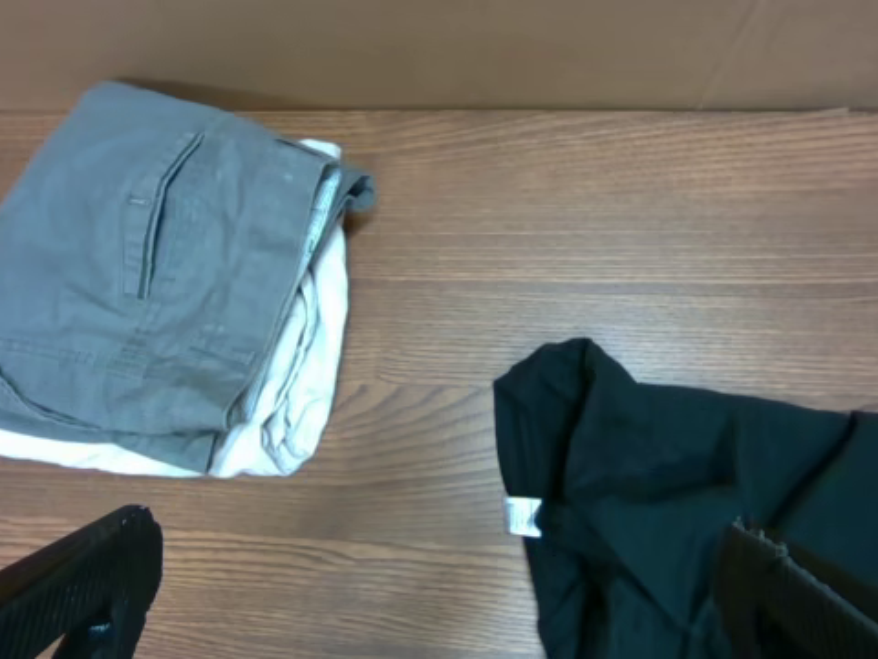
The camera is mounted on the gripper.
Q1. If a crop mistakenly cut the part of the cream garment near (269,445) out of the photo, which half was removed, left or right? Answer in JSON.
A1. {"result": "left"}

Q2. Pulling the black cloth near (652,464) to centre it in the picture: is the leading edge its right or left side? Answer in JSON.
A2. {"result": "left"}

Q3. Which side of centre, left or right, is the only one the grey garment near (96,341) is present in? Answer in JSON.
A3. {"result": "left"}

